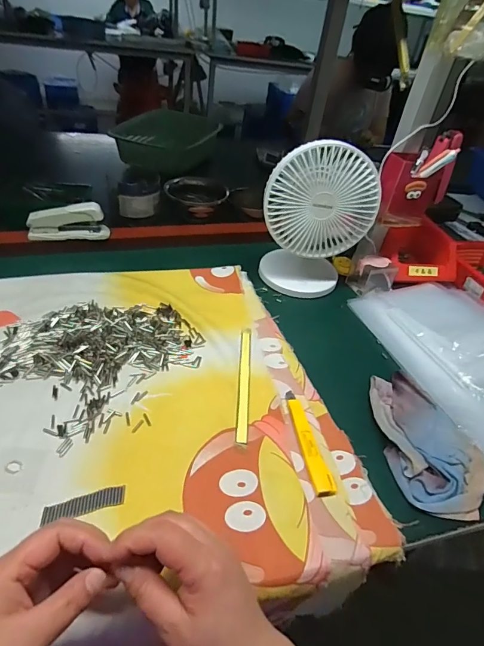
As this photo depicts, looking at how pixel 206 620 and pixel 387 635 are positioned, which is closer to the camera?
pixel 206 620

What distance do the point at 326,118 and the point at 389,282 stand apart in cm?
112.0

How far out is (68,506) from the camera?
1.156 feet

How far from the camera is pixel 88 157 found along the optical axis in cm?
107.8

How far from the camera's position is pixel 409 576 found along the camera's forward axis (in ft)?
3.031

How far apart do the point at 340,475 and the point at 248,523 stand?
109 mm

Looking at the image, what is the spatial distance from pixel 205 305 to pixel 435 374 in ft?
1.122

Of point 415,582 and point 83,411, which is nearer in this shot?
point 83,411

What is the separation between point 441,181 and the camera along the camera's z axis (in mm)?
580

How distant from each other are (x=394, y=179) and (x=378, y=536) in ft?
1.508

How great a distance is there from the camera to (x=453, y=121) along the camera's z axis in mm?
1811

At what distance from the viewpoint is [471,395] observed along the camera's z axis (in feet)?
1.626

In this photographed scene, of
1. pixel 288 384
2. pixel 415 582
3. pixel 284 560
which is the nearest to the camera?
pixel 284 560

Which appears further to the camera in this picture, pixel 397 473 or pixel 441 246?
pixel 441 246

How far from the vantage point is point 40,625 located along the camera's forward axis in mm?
235

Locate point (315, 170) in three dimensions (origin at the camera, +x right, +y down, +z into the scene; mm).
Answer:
(103, -212, 541)

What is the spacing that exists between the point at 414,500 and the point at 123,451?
0.295 meters

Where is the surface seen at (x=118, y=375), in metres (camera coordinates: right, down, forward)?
(-0.150, 0.063, 0.471)

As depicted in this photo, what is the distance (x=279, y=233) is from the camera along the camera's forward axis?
58.5cm

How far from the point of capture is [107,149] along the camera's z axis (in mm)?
1036

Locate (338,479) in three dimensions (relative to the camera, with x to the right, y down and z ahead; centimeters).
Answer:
(9.8, 15.9, 39.5)

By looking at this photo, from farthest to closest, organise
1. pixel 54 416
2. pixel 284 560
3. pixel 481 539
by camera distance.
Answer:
pixel 481 539
pixel 54 416
pixel 284 560

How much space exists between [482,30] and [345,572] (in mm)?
587
